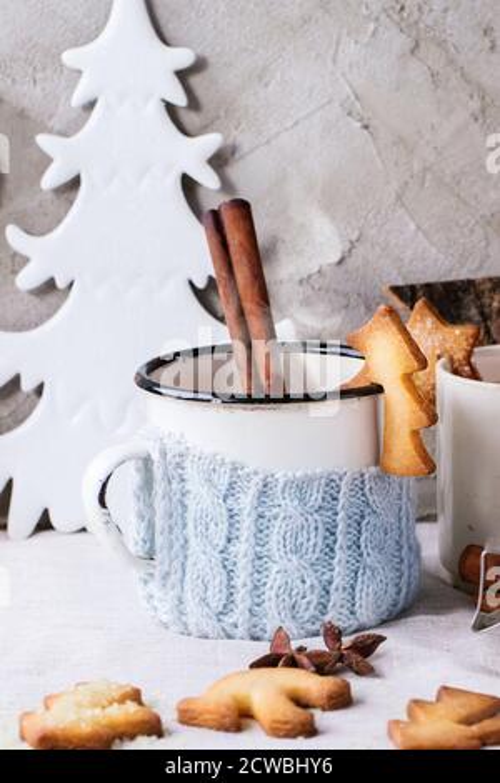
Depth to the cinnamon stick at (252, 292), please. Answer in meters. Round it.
Close to 0.66 m.
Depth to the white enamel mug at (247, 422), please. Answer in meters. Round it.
Close to 0.62 m.
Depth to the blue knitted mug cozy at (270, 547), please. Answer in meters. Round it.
Close to 0.62 m.
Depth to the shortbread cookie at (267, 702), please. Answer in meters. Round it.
Close to 0.57 m.
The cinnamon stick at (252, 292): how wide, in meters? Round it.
The cinnamon stick at (252, 292): about 0.01 m.
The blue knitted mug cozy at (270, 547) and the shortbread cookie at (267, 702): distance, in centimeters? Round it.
My estimate is 7 cm.
